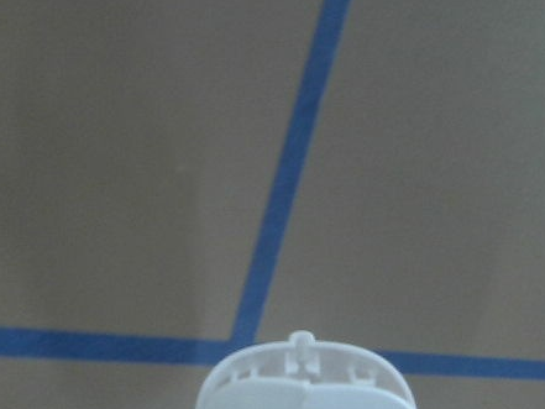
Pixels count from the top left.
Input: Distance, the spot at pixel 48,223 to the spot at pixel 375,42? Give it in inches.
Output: 5.2
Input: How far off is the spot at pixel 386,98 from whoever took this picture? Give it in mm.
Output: 222
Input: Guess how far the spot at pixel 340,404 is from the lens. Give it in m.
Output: 0.141
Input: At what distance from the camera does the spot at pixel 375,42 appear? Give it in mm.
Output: 213
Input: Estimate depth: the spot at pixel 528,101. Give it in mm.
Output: 247
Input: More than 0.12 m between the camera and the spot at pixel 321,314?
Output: yep
